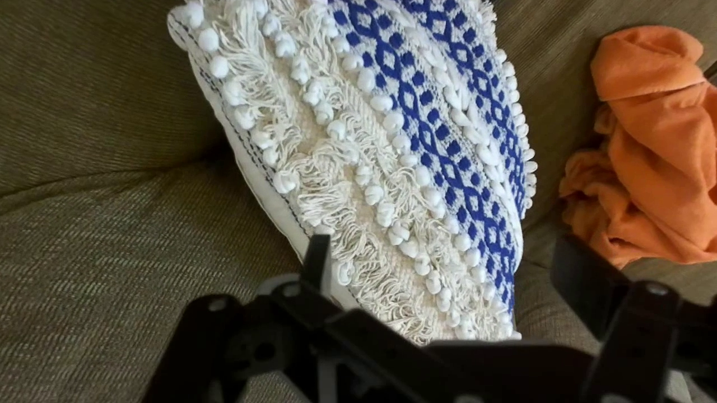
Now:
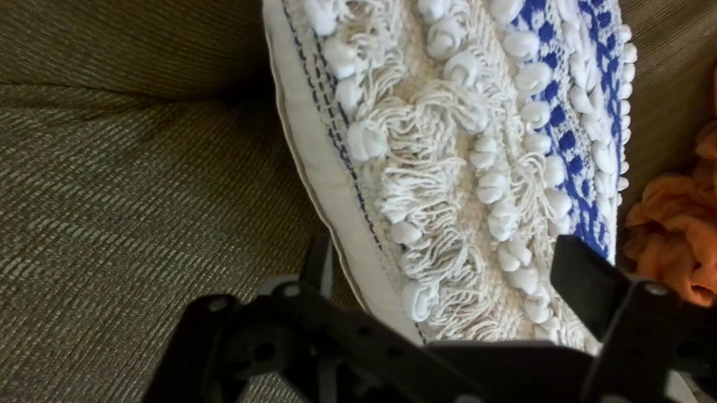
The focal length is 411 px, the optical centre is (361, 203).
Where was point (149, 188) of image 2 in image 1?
[164, 229]
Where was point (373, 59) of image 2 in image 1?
[279, 136]
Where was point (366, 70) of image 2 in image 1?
[278, 142]
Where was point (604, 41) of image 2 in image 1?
[480, 67]
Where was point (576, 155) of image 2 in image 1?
[462, 157]
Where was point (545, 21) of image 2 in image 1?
[416, 71]
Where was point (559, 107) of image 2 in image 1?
[443, 126]
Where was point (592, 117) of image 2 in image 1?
[471, 128]
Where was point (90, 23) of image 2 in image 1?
[113, 133]
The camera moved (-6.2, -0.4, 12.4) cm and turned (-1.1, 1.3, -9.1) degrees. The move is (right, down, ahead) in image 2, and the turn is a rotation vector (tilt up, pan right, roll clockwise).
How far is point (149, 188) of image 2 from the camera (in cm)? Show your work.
In image 1: (164, 229)
Lens distortion: small
With the camera's turn undone = (164, 229) rotated by (1.1, -1.3, 9.1) degrees = (151, 189)
Disparity in x = 151 − 149 = 2 px, too small to triangulate
Depth ≈ 22.9 cm
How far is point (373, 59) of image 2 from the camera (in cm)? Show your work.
In image 1: (279, 136)
Lens distortion: small
With the camera's turn undone = (279, 136) rotated by (1.1, -1.3, 9.1) degrees = (281, 115)
Disparity in x = 281 − 373 = -92 px
Pixels from centre = 281 − 361 = -80 px
Depth = (focal length × move right − pixels from centre × move ahead) ÷ disparity = (411 × (-6.2) − (-80) × 12.4) ÷ (-92) = (-2548.2 − (-992)) ÷ (-92) = -1556.2 ÷ (-92) = 16.9 cm
